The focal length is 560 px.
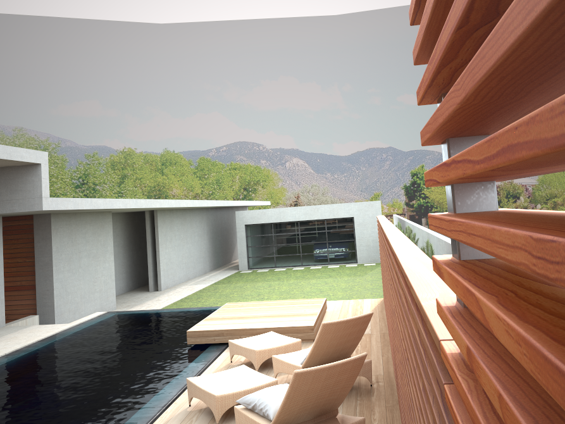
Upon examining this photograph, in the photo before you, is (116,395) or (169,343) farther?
(169,343)

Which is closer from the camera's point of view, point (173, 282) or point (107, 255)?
point (107, 255)

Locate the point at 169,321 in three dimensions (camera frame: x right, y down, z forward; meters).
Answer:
(-2.22, 2.14, 11.22)

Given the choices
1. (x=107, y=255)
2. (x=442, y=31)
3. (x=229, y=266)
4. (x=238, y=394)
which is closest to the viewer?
(x=442, y=31)

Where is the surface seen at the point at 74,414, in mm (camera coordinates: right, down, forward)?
(-2239, 2170, 6242)

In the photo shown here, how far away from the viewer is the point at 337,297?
16.4 m

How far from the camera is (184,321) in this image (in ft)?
36.7

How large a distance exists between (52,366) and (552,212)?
8813 mm

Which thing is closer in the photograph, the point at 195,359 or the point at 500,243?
the point at 500,243

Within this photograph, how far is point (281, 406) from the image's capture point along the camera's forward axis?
176 inches

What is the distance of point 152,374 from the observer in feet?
24.9

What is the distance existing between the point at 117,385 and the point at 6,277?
346 inches

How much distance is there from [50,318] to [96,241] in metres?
2.83

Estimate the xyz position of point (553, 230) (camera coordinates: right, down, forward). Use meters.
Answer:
(0.20, 0.01, 0.42)

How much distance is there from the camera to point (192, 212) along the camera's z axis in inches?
985

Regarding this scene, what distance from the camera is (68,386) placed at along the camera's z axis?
732 centimetres

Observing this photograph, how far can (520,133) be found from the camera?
1.36ft

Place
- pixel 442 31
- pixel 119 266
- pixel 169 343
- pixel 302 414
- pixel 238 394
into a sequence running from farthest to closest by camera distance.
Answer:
pixel 119 266
pixel 169 343
pixel 238 394
pixel 302 414
pixel 442 31

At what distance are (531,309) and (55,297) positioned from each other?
14.8 meters

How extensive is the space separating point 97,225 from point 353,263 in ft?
42.8

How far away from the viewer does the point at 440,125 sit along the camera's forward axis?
33.4 inches

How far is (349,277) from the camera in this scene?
68.7 ft

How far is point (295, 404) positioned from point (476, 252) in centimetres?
379
